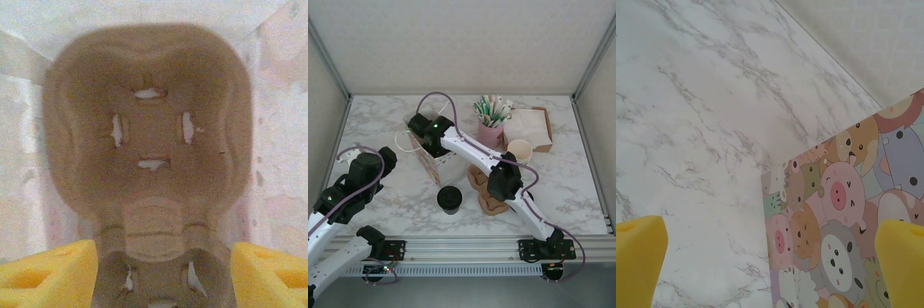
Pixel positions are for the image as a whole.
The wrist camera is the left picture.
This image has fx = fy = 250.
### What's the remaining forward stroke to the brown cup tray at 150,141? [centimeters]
9.3

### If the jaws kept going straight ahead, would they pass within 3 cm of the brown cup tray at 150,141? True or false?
true

